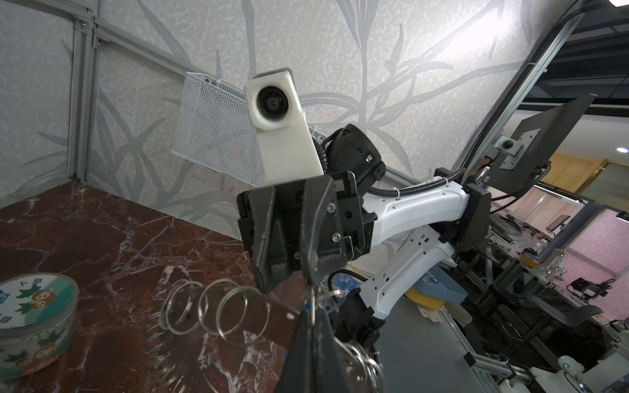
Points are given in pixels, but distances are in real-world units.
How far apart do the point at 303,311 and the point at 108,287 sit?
0.507 m

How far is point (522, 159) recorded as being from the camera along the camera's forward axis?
0.604m

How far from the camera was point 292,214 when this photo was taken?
0.179 meters

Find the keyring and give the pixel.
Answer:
[255,316]

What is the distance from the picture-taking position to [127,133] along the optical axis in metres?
0.606

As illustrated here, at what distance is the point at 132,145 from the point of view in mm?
618

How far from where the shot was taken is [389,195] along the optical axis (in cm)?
34.8

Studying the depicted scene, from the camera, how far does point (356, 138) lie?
24.7cm

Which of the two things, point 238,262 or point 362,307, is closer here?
point 362,307

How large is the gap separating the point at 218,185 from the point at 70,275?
35.8 cm

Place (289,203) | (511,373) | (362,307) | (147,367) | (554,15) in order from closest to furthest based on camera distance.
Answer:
(289,203)
(147,367)
(362,307)
(554,15)
(511,373)

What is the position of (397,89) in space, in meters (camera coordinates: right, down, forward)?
(0.234, -0.274, 0.610)

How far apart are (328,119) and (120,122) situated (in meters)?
0.564

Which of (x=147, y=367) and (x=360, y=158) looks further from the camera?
(x=147, y=367)

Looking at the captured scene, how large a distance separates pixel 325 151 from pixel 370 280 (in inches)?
12.34

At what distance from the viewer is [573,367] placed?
0.734 meters

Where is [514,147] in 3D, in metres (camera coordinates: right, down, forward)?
(0.581, -0.129, 0.636)

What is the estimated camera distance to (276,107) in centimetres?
16.1
